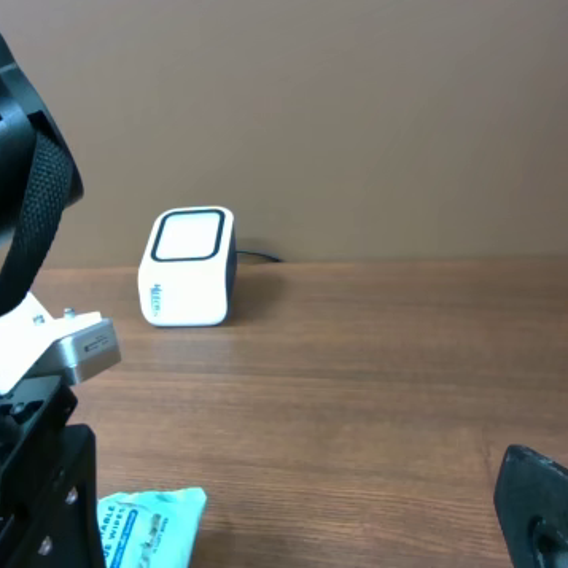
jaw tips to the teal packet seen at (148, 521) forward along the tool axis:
12.4 cm
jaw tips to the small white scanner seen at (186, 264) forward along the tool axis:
39.7 cm
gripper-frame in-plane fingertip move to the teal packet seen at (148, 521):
5.4 cm to the left, 16.0 cm down
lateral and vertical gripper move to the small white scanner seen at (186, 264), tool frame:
6.3 cm to the left, 12.6 cm down
